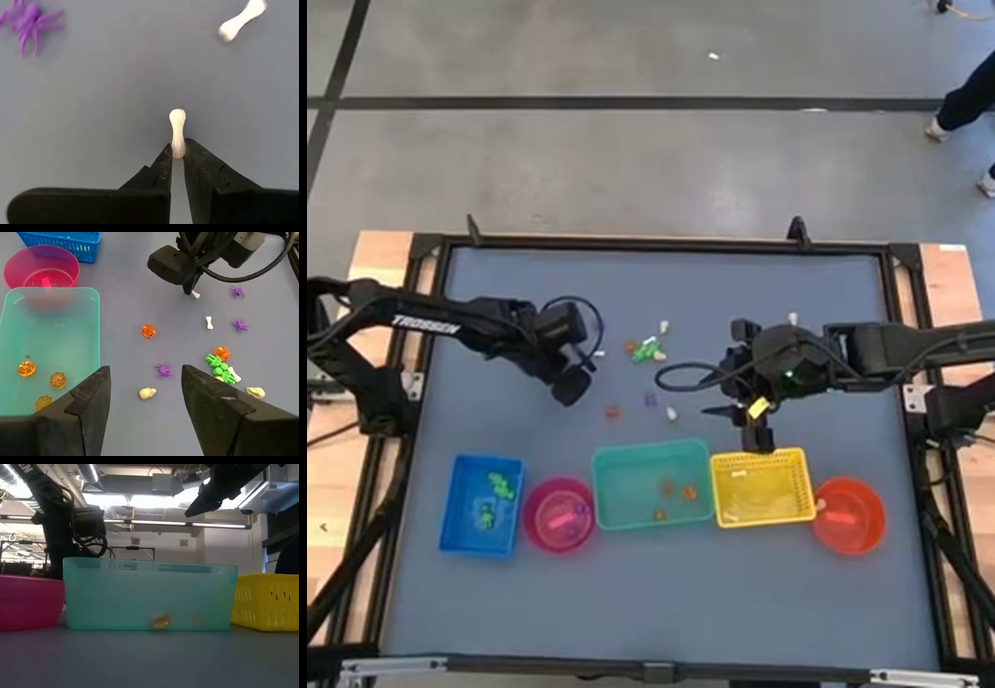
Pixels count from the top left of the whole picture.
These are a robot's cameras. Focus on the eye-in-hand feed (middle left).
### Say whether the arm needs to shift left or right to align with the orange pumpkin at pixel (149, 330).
Right.

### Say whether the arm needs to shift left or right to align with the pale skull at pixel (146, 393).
Right.

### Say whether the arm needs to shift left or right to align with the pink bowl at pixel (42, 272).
Left.

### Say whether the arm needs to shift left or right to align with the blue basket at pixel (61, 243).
Left.

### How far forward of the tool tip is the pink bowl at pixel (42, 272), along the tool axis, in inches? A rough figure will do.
12 in.

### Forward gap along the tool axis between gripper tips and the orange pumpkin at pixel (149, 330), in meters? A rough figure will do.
0.23 m.

